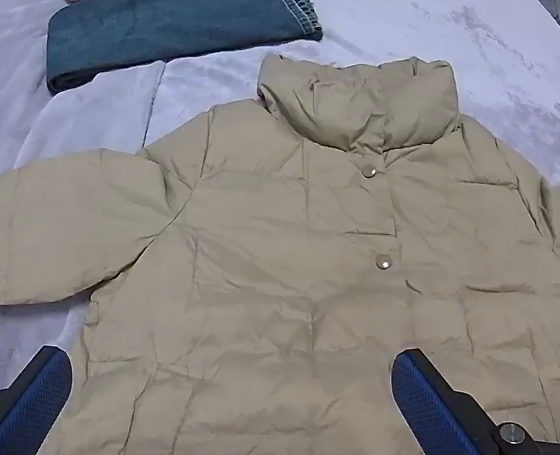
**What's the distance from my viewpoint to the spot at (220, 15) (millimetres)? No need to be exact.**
537

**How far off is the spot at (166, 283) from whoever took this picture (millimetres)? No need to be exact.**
316

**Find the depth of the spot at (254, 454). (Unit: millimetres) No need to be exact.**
241

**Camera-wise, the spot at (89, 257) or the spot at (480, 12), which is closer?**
spot at (89, 257)

